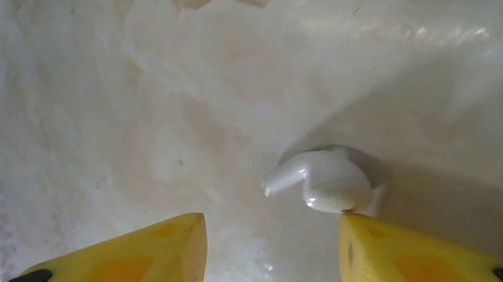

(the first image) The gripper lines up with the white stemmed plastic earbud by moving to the right.
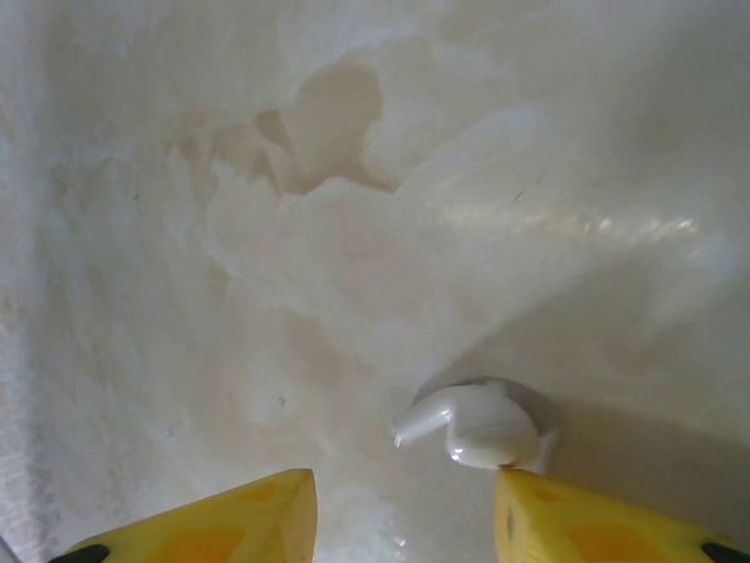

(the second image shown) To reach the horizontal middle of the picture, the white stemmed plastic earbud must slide left.
